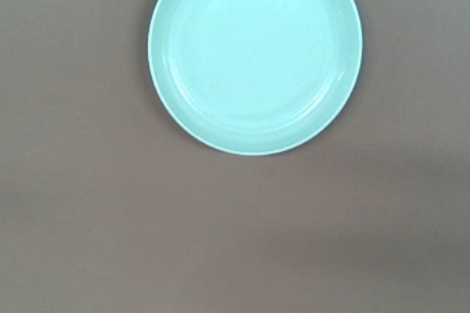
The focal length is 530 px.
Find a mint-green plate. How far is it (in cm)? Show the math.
Position in the image: (254, 29)
Endpoints: (148, 45), (362, 45)
Span in pixels = 362 - 148 = 214 px
Actual span ≈ 19.8 cm
Depth = focal length * actual span / span in pixels = 530 * 19.8 / 214 = 49.0 cm
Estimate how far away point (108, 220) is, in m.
0.572
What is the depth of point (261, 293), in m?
0.598
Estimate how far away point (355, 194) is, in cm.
56.0
